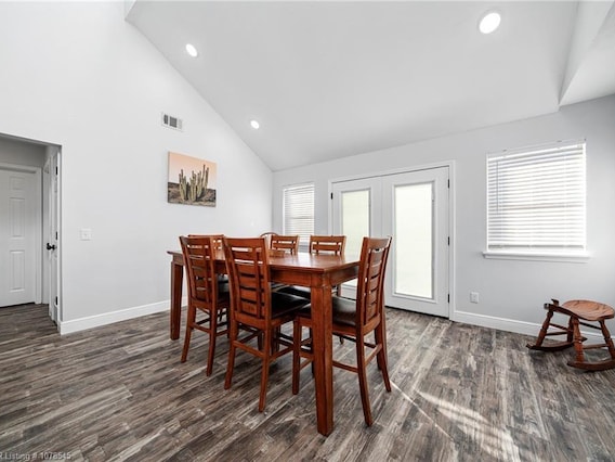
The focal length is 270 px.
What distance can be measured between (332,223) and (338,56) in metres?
2.36

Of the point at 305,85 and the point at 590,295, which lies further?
the point at 305,85

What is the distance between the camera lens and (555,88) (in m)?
2.53

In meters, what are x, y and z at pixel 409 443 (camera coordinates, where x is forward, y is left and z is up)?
(1.42, -0.55, -1.14)

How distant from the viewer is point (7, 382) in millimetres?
1987

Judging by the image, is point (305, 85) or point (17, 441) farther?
point (305, 85)

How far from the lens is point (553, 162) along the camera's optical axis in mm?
2733

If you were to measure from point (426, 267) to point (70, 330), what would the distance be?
425cm

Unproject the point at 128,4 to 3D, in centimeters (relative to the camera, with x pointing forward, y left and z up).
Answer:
(323, 215, 272)

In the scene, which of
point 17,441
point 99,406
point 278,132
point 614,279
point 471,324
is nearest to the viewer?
point 17,441

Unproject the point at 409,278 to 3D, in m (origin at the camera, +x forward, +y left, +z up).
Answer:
(3.65, -1.42, -0.65)

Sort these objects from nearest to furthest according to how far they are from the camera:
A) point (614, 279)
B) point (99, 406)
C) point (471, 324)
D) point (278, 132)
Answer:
point (99, 406), point (614, 279), point (471, 324), point (278, 132)

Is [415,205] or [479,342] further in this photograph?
[415,205]

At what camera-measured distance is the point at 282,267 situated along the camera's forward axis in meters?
1.67

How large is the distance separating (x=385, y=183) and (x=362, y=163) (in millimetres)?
536

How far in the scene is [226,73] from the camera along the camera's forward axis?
363 cm

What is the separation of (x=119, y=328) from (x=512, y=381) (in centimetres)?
386

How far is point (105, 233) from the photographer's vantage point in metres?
3.24

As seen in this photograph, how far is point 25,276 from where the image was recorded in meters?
3.96

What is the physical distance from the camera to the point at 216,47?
10.9ft

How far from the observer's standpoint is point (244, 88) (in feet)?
12.3

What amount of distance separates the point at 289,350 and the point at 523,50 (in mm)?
3243

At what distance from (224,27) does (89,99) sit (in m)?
1.76
